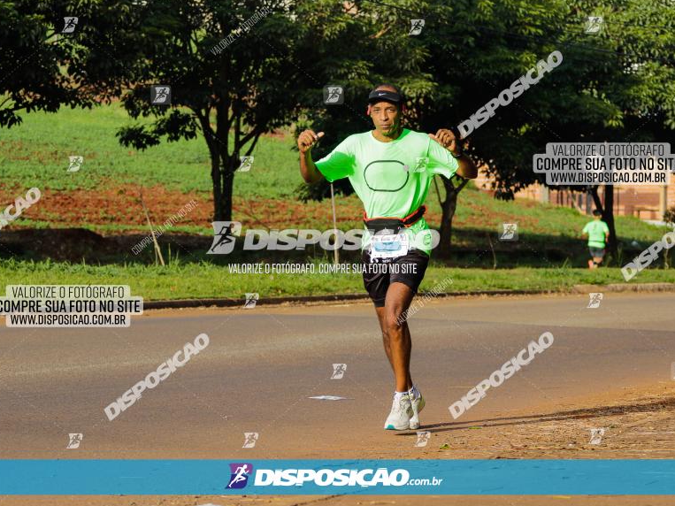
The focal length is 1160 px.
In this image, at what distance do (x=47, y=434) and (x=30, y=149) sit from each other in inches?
2199

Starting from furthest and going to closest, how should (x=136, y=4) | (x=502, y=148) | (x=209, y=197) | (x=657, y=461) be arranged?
(x=209, y=197)
(x=502, y=148)
(x=136, y=4)
(x=657, y=461)

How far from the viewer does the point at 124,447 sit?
718cm

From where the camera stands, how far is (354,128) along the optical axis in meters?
28.7

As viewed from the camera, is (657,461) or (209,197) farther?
(209,197)

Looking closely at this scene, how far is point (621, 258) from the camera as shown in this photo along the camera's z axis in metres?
36.5

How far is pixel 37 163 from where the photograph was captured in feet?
184

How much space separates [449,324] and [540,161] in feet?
58.3

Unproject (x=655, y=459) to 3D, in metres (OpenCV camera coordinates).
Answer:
(1.78, 1.16, 6.53)

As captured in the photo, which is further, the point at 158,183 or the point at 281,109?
the point at 158,183

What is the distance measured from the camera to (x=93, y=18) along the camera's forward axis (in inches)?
959

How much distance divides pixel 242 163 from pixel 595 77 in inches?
558

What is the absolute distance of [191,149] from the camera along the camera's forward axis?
236 ft

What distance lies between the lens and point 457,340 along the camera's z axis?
14.0m

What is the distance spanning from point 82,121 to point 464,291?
59.8 m

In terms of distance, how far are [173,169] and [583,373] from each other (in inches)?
1979

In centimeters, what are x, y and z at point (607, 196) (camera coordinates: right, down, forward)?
(878, -183, 3794)

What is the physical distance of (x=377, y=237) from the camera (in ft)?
24.9

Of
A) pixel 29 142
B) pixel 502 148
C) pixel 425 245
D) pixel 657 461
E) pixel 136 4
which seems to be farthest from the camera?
pixel 29 142

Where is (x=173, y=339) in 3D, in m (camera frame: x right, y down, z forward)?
(-1.89, 1.00, 13.48)

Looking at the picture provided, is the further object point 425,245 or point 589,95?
point 589,95

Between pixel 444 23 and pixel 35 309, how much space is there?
16.6m

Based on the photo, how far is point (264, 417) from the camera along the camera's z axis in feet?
27.8
